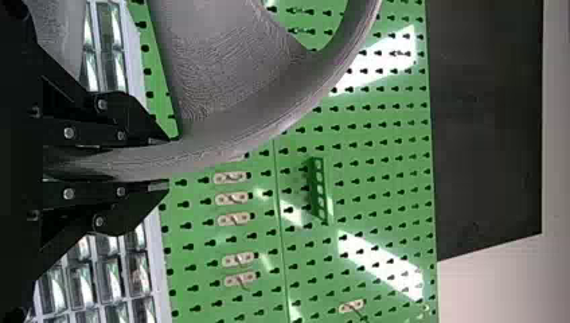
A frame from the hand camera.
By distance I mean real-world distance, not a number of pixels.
The spot at (164, 199) lies at a distance from the spot at (495, 78) of about 1156 mm.
Of the pair the spot at (541, 209) and the spot at (316, 189), the one farther out is the spot at (541, 209).
Along the camera's viewing axis, the spot at (382, 260) is 827 mm out.
The camera depth at the spot at (545, 16) is 1094 mm.
From the viewpoint of this photo, the spot at (164, 199) is 644 mm away.
